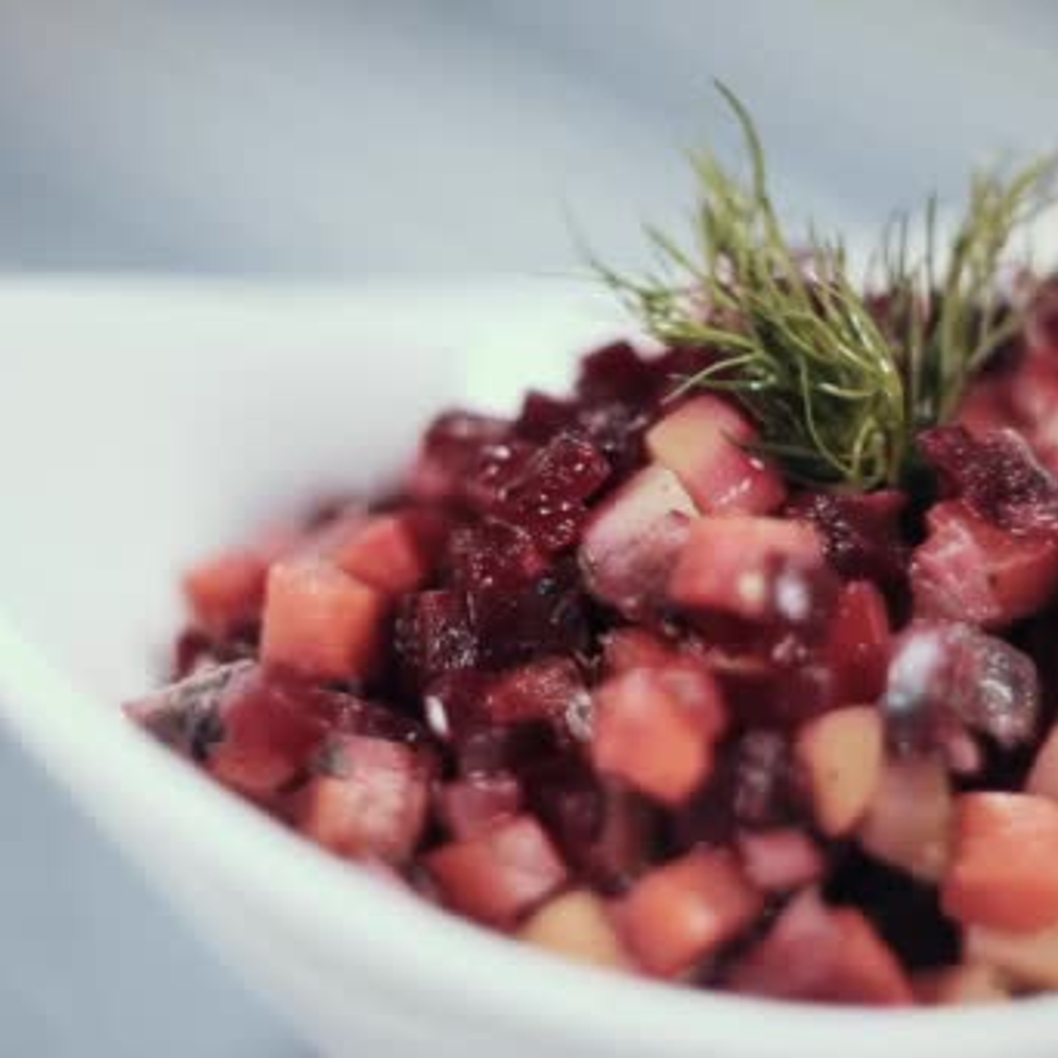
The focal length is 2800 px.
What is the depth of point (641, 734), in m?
0.19
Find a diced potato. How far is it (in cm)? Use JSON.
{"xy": [1056, 941], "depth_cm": 19.5}
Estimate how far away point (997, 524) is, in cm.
20.8
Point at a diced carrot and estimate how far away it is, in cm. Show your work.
Position in the image: (716, 456)
Opposite edges: (666, 416), (774, 508)
Apparent size = sqrt((774 - 666)^2 + (508 - 416)^2) = 142 px
Real size ≈ 1.1 cm
Distance = focal length * real size / apparent size = 2800 * 1.1 / 142 = 21.7 cm
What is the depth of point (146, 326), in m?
0.24
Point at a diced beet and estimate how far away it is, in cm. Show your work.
Position in the image: (821, 960)
Opposite edges: (747, 954), (901, 966)
Apparent size = sqrt((901 - 747)^2 + (966 - 954)^2) = 154 px
Real size ≈ 1.0 cm
Distance = focal length * real size / apparent size = 2800 * 1.0 / 154 = 18.2 cm
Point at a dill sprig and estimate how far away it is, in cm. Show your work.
Position in the image: (836, 313)
Opposite edges: (595, 267), (1019, 329)
Apparent size = sqrt((1019 - 595)^2 + (329 - 267)^2) = 429 px
Real size ≈ 3.6 cm
Distance = focal length * real size / apparent size = 2800 * 3.6 / 429 = 23.5 cm
